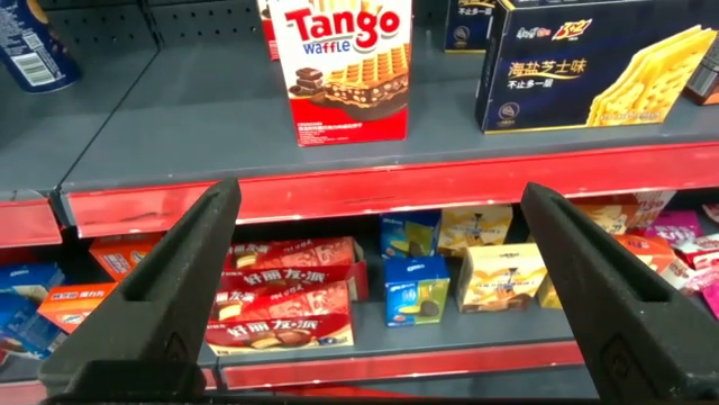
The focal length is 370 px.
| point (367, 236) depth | 69 cm |
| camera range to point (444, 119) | 32 cm |
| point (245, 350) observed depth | 54 cm |
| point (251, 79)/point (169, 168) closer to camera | Point (169, 168) |
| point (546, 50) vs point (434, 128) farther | Point (434, 128) |
